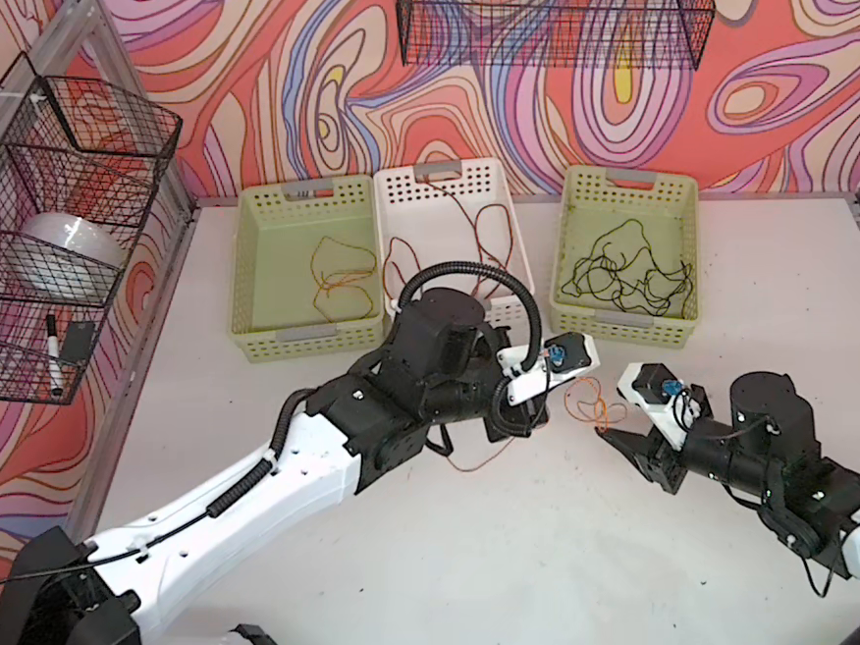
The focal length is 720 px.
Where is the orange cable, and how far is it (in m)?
(346, 286), 1.097 m
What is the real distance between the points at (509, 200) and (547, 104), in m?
0.170
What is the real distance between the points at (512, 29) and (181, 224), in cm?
66.5
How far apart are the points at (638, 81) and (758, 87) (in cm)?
19.4
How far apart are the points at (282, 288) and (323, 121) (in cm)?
28.0
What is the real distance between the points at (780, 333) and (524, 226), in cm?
44.5
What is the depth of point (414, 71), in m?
1.096
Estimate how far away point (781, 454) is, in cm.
63.3
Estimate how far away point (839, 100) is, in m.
1.161
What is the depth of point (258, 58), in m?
1.069
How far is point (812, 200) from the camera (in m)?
1.299
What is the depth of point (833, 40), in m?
1.074
